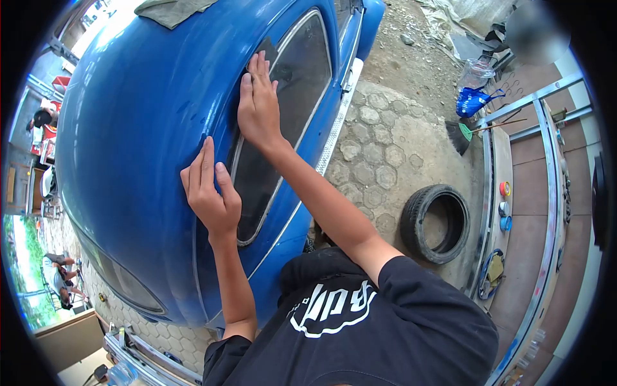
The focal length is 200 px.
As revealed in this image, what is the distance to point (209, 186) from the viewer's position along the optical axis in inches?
9.49

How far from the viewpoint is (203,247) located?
335 mm

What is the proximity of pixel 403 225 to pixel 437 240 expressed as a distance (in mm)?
454

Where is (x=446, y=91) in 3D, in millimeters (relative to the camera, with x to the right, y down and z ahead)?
(1635, -1270, 1602)

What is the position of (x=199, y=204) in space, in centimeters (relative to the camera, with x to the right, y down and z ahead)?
(-14.7, 0.5, 24.2)

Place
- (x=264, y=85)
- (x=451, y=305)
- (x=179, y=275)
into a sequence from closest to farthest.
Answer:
(x=451, y=305)
(x=264, y=85)
(x=179, y=275)

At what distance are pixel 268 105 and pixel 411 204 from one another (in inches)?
54.19

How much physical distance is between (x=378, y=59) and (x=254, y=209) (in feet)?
6.78

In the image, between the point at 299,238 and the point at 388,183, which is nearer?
the point at 299,238

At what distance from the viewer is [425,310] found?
0.549 feet

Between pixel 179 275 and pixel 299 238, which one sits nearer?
pixel 179 275

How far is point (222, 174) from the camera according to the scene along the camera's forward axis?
0.837 ft

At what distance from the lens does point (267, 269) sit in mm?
700

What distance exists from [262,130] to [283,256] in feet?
1.88

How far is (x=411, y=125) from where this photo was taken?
4.944ft

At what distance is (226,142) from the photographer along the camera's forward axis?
0.997ft

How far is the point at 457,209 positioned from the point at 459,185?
36.0 centimetres

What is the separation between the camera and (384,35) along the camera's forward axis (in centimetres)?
162.2

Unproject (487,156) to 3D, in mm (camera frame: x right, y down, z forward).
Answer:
(1673, -407, 1206)

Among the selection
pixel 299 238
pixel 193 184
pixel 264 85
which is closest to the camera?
pixel 193 184

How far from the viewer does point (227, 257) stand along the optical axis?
0.30 m

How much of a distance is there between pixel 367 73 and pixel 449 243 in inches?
69.33
